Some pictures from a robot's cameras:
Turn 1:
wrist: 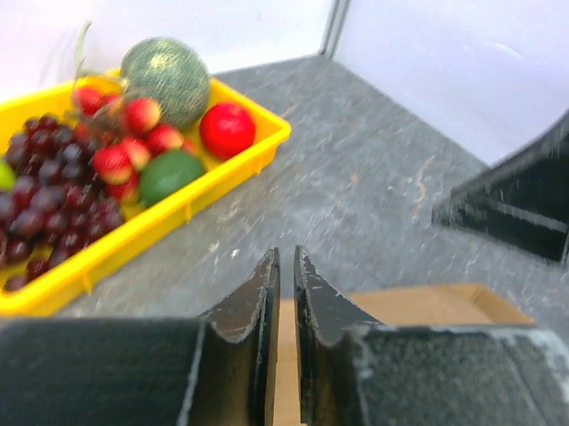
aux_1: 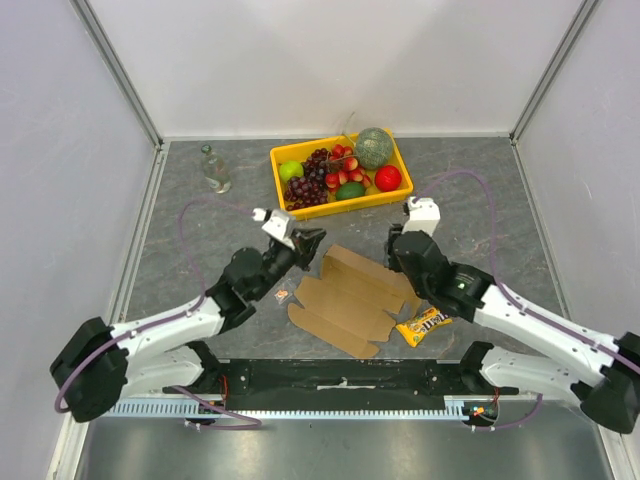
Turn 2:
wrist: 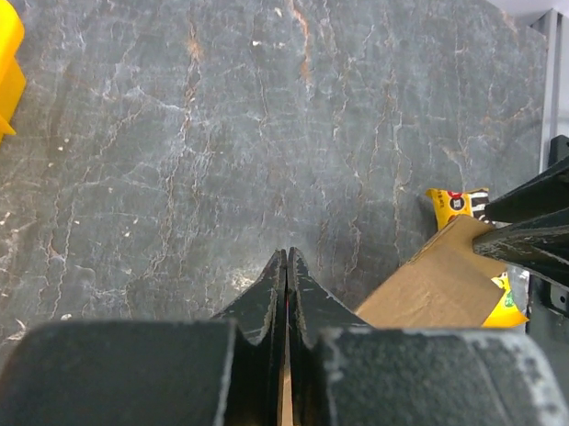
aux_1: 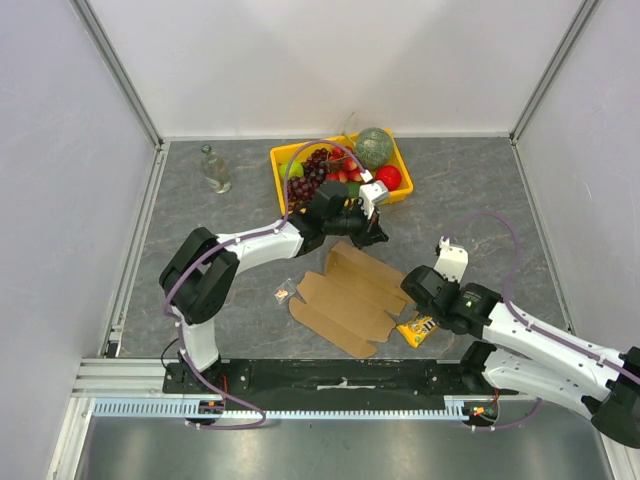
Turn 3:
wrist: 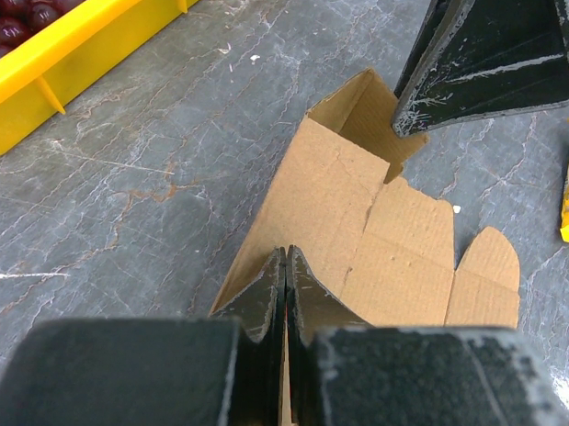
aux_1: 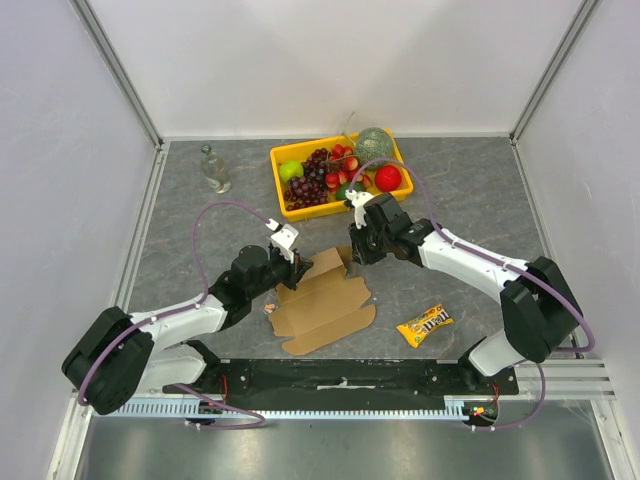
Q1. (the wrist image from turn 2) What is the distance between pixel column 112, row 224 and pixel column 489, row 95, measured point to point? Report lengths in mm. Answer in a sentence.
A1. The segment joining pixel column 112, row 224 and pixel column 489, row 95 has a length of 402 mm.

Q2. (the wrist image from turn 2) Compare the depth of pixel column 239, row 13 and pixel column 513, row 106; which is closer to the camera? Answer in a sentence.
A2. Between pixel column 239, row 13 and pixel column 513, row 106, the lens is nearest to pixel column 239, row 13.

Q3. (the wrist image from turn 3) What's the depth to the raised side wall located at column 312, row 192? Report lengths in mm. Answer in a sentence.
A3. Looking through the camera, the raised side wall located at column 312, row 192 is about 165 mm away.

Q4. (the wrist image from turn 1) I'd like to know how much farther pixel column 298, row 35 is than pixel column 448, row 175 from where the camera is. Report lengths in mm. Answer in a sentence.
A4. The distance from the camera to pixel column 298, row 35 exceeds that to pixel column 448, row 175 by 182 mm.

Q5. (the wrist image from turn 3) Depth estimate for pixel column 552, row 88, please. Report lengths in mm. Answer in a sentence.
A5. The distance between the camera and pixel column 552, row 88 comes out to 144 mm.

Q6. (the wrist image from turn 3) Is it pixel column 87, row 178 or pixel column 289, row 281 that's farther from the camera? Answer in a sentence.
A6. Between pixel column 87, row 178 and pixel column 289, row 281, the more distant from the lens is pixel column 87, row 178.

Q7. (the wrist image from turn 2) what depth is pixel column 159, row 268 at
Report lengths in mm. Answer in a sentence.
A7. From the lens, pixel column 159, row 268 is about 250 mm away.

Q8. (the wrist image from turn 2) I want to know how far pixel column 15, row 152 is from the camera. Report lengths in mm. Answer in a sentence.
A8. Pixel column 15, row 152 appears at a camera distance of 245 mm.

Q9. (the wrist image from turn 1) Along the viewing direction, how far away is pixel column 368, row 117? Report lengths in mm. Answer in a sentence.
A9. Pixel column 368, row 117 has a depth from the camera of 671 mm.

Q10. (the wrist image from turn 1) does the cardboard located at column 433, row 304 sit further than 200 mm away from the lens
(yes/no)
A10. yes

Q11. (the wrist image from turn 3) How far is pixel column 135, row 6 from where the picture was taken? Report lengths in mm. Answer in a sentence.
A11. Pixel column 135, row 6 sits 239 mm from the camera.

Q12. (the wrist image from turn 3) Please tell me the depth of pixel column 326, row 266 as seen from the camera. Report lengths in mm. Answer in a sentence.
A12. The camera is separated from pixel column 326, row 266 by 159 mm.

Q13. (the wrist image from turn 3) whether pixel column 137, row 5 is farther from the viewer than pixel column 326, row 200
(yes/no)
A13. yes

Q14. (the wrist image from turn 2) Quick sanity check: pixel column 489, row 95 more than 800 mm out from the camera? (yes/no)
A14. no

